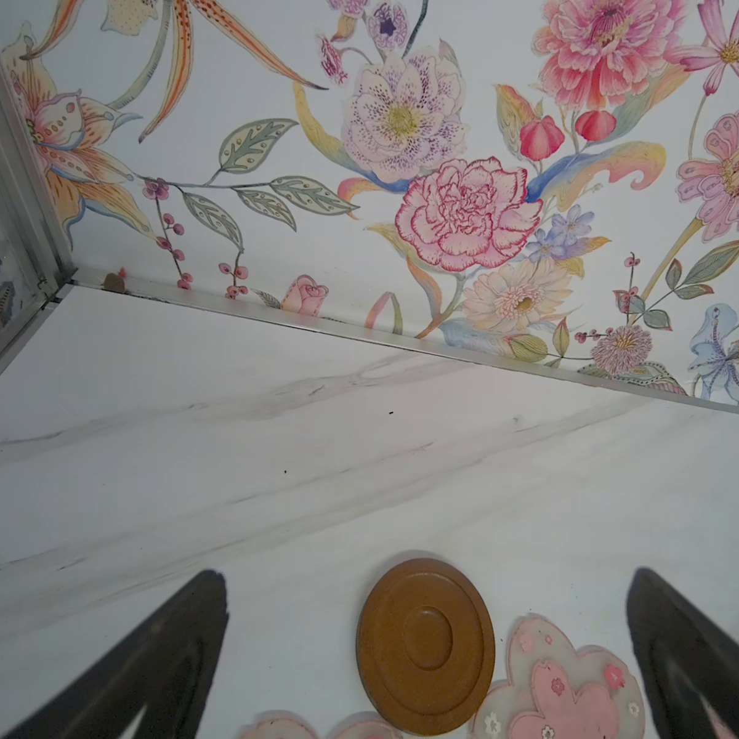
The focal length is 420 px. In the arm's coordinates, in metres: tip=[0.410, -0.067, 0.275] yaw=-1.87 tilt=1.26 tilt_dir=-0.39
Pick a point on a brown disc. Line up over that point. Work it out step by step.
Brown disc: at (427, 635)
Where the gripper would land: (315, 732)
Offset right in the image ~ 0.076 m
Offset up in the image ~ 0.055 m
Image right, in the arm's axes = (cos(yaw), sin(yaw)) = (cos(-1.87), sin(-1.87)) = (-0.295, -0.956)
Image up, in the arm's axes = (-sin(yaw), cos(yaw)) = (0.956, -0.295)
Move = offset right * image right + offset up * image up = 0.076 * (-0.295, -0.956) + 0.055 * (0.956, -0.295) = (0.030, -0.089) m
Goal = tip + move = (0.410, -0.067) + (0.030, -0.089) = (0.440, -0.156) m
Distance to move = sqrt(0.030**2 + (-0.089)**2) = 0.094 m
Already lined up (within 0.02 m)? 0.094 >= 0.02, so no
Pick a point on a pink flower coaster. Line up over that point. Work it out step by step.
Pink flower coaster: at (570, 694)
Where the gripper would land: (315, 732)
Offset right in the image ~ 0.197 m
Offset up in the image ~ 0.023 m
Image right, in the arm's axes = (cos(yaw), sin(yaw)) = (cos(-1.87), sin(-1.87)) = (-0.295, -0.956)
Image up, in the arm's axes = (-sin(yaw), cos(yaw)) = (0.956, -0.295)
Move = offset right * image right + offset up * image up = 0.197 * (-0.295, -0.956) + 0.023 * (0.956, -0.295) = (-0.036, -0.195) m
Goal = tip + move = (0.410, -0.067) + (-0.036, -0.195) = (0.374, -0.262) m
Distance to move = sqrt((-0.036)**2 + (-0.195)**2) = 0.198 m
Already lined up (within 0.02 m)? 0.198 >= 0.02, so no
